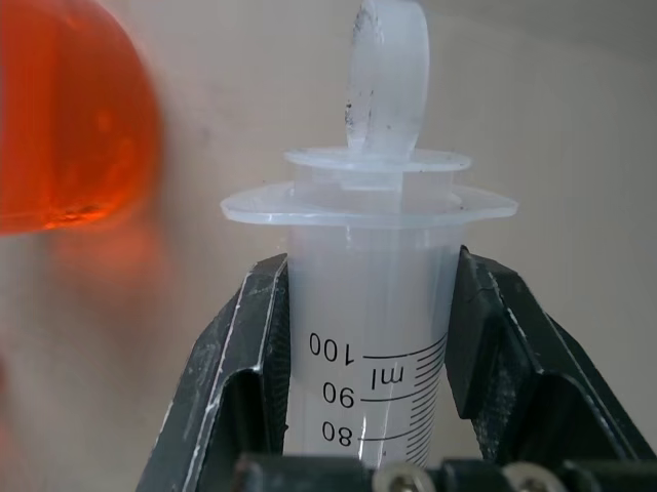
Estimate the distance between the camera and the syringe @ (369, 309). I need it in centimetres. A rough figure will do. Just the number.
8
What's the depth of point (309, 344) in this frame? I need it in centimetres. A rough figure will do. Just the number.
8
camera to point (379, 336) distance pls
I need it in centimetres. A rough figure will do. Just the number.
8
quick q: point (321, 222) under 5 cm from the cam? Return a boolean.
False
what depth is point (381, 411) at
I need it in centimetres. A rough figure will do. Just the number.
8
Could you estimate how far point (305, 328) is from the camera? I need it in centimetres. A rough figure will do. Just the number.
8
